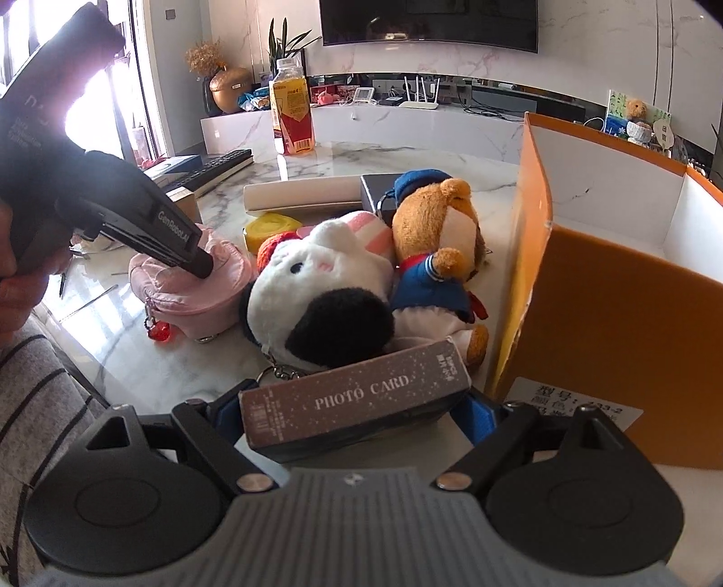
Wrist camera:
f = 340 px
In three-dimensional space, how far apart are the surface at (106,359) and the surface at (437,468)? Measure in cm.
22.2 centimeters.
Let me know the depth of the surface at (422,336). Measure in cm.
16.0 centimeters.
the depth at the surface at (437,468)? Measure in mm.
136 millimeters.
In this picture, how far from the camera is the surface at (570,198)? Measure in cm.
25.7 centimeters.
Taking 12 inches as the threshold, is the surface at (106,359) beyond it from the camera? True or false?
False.
